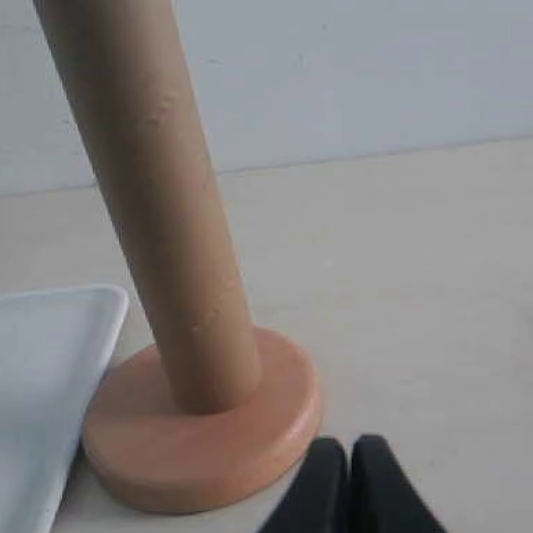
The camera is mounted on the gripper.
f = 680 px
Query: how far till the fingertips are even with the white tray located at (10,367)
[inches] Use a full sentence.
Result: Along where the gripper points, the separation between its tips and the white tray located at (10,367) is 11.8 inches.
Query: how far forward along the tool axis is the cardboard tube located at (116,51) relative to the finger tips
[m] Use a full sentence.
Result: The gripper's remaining advance to be level with the cardboard tube located at (116,51) is 0.171 meters.
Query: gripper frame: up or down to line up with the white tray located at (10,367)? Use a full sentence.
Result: In the gripper frame, pointing straight at the white tray located at (10,367) requires the gripper to move down.
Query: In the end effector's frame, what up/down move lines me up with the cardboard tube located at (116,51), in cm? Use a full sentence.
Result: In the end effector's frame, the vertical correction needed to align with the cardboard tube located at (116,51) is 7.1 centimeters up.
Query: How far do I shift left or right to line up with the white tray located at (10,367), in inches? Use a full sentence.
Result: With respect to the gripper tips, the lateral displacement of the white tray located at (10,367) is 8.5 inches to the left.
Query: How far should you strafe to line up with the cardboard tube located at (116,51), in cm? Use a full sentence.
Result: Laterally, the cardboard tube located at (116,51) lies away from the gripper tips by 8.5 centimeters to the left.
